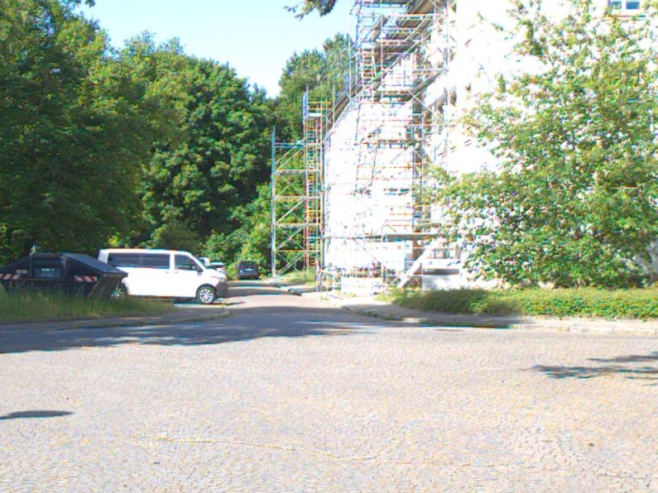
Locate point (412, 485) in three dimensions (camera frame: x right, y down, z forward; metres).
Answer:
(0.56, 1.52, 8.98)

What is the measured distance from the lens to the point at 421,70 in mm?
58191

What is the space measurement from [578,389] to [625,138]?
896 inches

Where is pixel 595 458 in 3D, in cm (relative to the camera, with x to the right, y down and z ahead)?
(204, 156, 1043)

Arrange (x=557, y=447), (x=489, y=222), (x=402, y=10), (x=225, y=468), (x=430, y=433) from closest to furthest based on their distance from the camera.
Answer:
1. (x=225, y=468)
2. (x=557, y=447)
3. (x=430, y=433)
4. (x=489, y=222)
5. (x=402, y=10)

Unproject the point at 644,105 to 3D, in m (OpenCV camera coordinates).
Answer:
(8.63, -3.68, 37.59)

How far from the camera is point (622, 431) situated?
40.8 ft

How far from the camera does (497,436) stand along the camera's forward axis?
11658 millimetres

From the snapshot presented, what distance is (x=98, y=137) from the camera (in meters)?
67.6

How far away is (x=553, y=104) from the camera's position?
4071 cm

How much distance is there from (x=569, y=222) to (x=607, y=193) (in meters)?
4.28

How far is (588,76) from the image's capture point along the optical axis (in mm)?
38717

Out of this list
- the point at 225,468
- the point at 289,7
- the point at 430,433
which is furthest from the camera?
the point at 289,7

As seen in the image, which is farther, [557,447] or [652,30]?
[652,30]

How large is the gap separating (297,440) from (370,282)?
4440cm

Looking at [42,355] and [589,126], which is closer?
[42,355]

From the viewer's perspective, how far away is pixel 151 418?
12377 millimetres

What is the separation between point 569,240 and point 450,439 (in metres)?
27.0

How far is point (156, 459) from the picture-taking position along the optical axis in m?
9.90

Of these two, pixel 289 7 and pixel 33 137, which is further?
pixel 33 137

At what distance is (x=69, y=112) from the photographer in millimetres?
71846

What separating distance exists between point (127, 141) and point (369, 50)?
2174 centimetres

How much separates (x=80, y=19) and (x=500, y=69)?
40.1 metres
